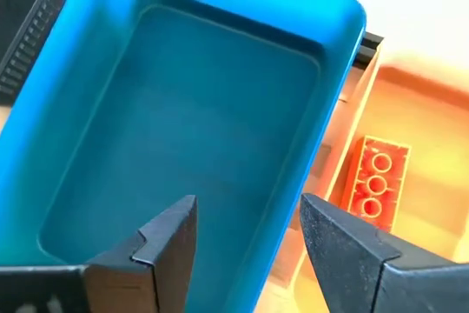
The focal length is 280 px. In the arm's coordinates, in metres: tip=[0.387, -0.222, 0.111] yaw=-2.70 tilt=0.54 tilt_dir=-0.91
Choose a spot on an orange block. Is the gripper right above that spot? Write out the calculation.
Orange block: at (380, 156)
Spot straight below the gripper: (256, 205)
Gap right in the image ≈ 0.090 m
Gap up in the image ≈ 0.035 m
Image right, in the arm's axes = (cos(yaw), sin(yaw)) = (cos(-2.70), sin(-2.70)) = (-0.904, -0.427)
Image up, in the arm's axes = (-sin(yaw), cos(yaw)) = (0.427, -0.904)
Move = gap right × image right + gap up × image up = 0.090 × (-0.904, -0.427) + 0.035 × (0.427, -0.904) = (-0.066, -0.070) m
Target = tip + move = (0.387, -0.222) + (-0.066, -0.070) = (0.321, -0.292) m
Length of the move = √((-0.066)² + (-0.070)²) = 0.096 m
Lined up (within 0.02 m)? 0.096 ≥ 0.02, so no
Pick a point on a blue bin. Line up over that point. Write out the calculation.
Blue bin: at (174, 105)
Spot straight below the gripper: (256, 205)
Gap right in the image ≈ -0.069 m
Gap up in the image ≈ 0.085 m
Image right, in the arm's axes = (cos(yaw), sin(yaw)) = (cos(-2.70), sin(-2.70)) = (-0.904, -0.427)
Image up, in the arm's axes = (-sin(yaw), cos(yaw)) = (0.427, -0.904)
Move = gap right × image right + gap up × image up = -0.069 × (-0.904, -0.427) + 0.085 × (0.427, -0.904) = (0.099, -0.047) m
Target = tip + move = (0.387, -0.222) + (0.099, -0.047) = (0.486, -0.269) m
Length of the move = √(0.099² + (-0.047)²) = 0.110 m
Lined up before the move (within 0.02 m)? 0.110 ≥ 0.02, so no
